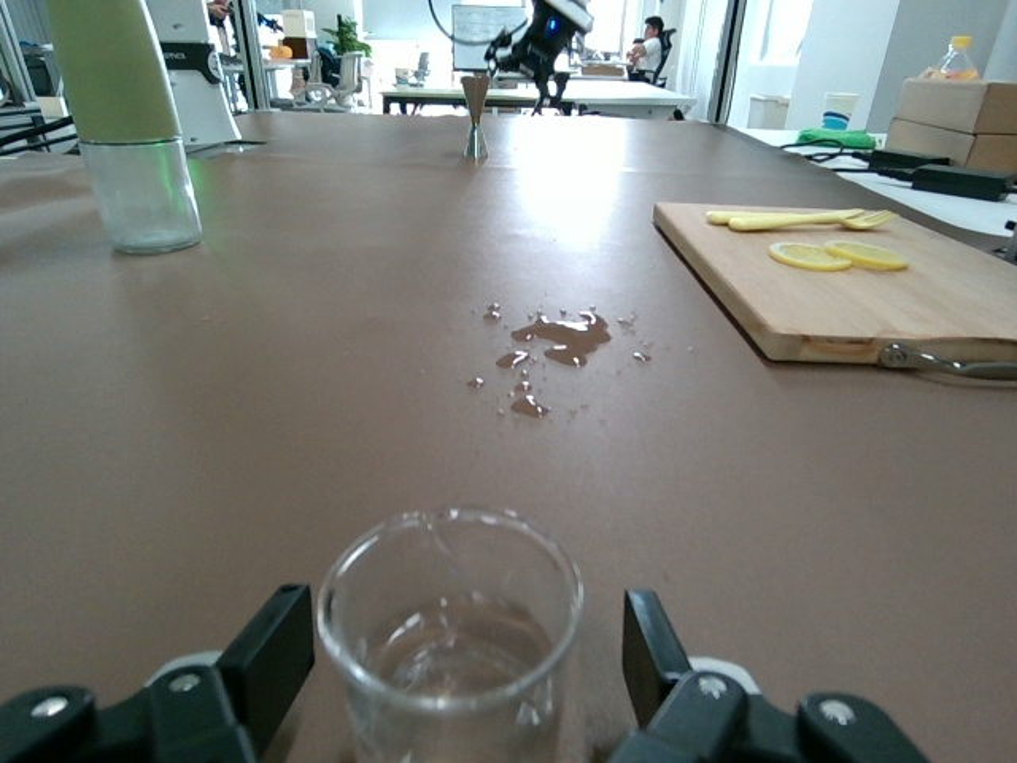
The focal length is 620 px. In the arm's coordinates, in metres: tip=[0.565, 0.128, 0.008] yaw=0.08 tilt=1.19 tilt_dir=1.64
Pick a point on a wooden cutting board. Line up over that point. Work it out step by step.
Wooden cutting board: pixel (947, 305)
Where the gripper would land: (473, 645)
Error right in the image ≈ 0.283 m
Error up in the image ≈ 0.232 m
Image right, in the arm's axes = (cos(yaw), sin(yaw)) = (cos(0.08), sin(0.08)) = (0.997, 0.080)
Image up, in the arm's axes = (-sin(yaw), cos(yaw)) = (-0.080, 0.997)
Move = error right * image right + error up * image up = 0.283 * (0.997, 0.080) + 0.232 * (-0.080, 0.997) = (0.264, 0.254) m
Target = tip + move = (0.565, 0.128) + (0.264, 0.254) = (0.829, 0.382) m
Distance to move = sqrt(0.264^2 + 0.254^2) = 0.366 m
Lined up before moving (within 0.02 m)? 0.366 >= 0.02, so no
